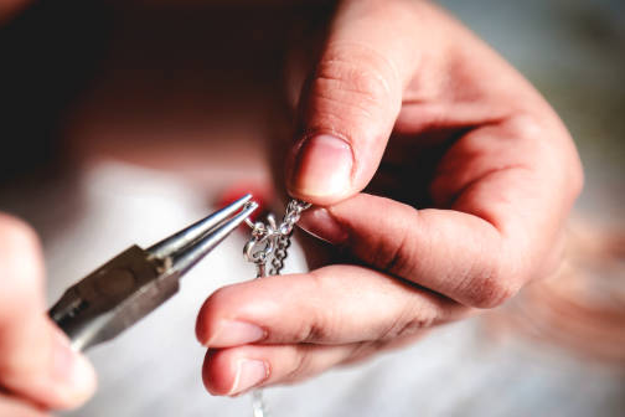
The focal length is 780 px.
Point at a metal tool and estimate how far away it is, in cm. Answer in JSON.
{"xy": [140, 279], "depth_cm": 17.7}
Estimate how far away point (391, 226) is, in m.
0.20
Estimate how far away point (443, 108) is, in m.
0.26
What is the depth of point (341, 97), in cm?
20.9
